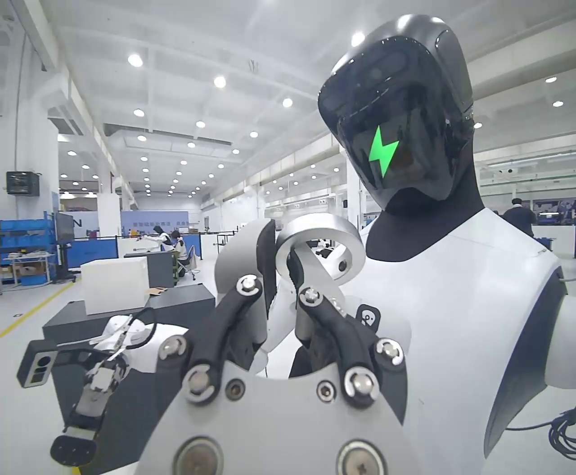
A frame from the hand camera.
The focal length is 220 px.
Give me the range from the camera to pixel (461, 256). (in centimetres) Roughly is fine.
23 centimetres.
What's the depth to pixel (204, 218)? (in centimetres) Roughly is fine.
754 centimetres.
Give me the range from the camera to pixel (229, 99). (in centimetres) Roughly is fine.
484 centimetres.
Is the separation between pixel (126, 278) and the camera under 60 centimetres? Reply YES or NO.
NO.
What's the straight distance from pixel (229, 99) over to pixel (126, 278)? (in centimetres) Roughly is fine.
513 centimetres.
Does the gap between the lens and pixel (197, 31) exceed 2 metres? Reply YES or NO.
YES.
